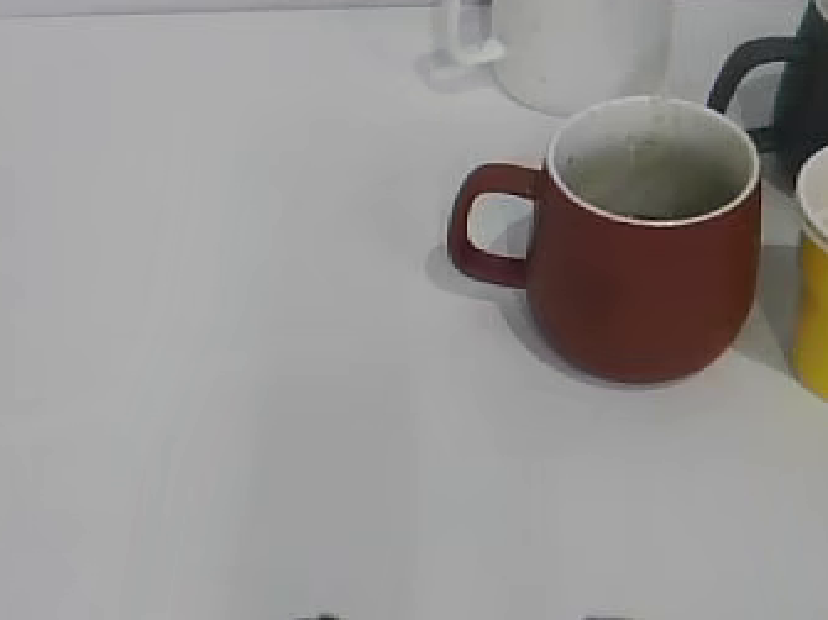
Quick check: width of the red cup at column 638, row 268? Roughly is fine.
12 cm.
